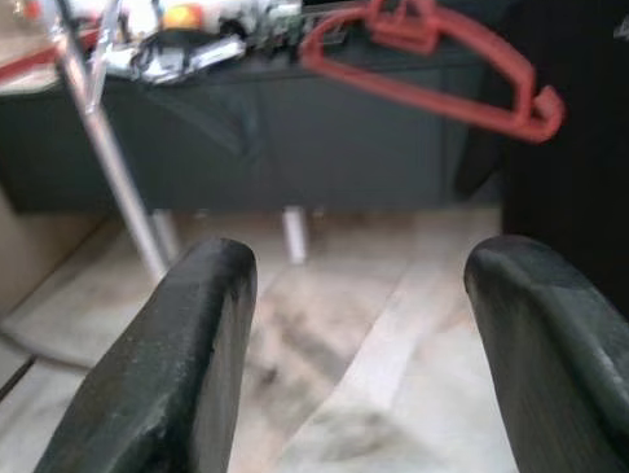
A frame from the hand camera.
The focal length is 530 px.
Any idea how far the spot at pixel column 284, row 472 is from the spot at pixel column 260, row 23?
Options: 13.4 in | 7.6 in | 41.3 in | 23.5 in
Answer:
41.3 in
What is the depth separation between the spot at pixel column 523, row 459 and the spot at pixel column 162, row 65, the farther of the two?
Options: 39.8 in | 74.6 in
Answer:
39.8 in
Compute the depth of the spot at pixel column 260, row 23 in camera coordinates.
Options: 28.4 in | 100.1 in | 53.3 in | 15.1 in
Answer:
53.3 in
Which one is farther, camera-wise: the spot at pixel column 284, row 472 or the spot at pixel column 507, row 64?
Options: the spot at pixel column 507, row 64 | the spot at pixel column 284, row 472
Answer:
the spot at pixel column 284, row 472
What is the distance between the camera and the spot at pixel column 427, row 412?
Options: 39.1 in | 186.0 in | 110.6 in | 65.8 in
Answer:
39.1 in
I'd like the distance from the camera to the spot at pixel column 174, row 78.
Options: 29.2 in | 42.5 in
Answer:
42.5 in
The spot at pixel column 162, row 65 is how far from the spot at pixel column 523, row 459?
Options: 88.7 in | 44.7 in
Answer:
44.7 in
